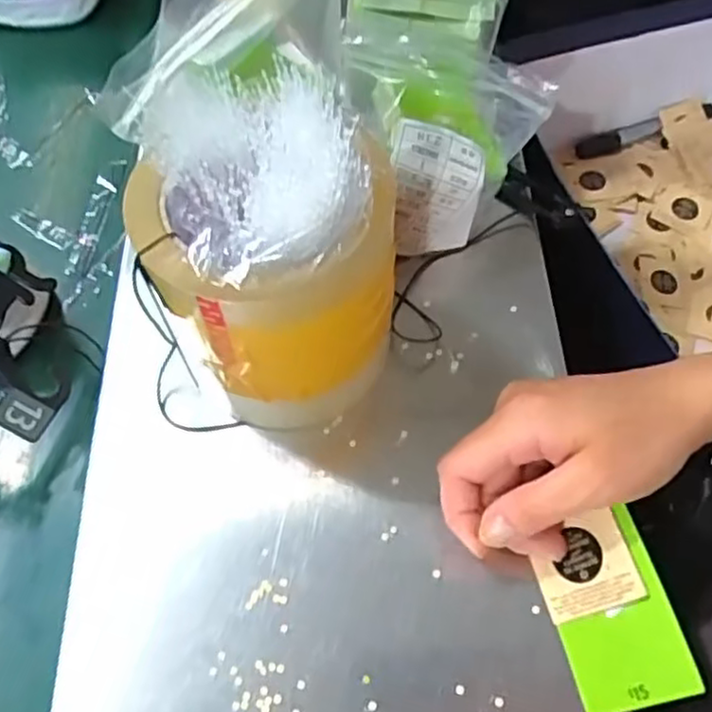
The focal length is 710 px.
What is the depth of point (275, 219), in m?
0.266
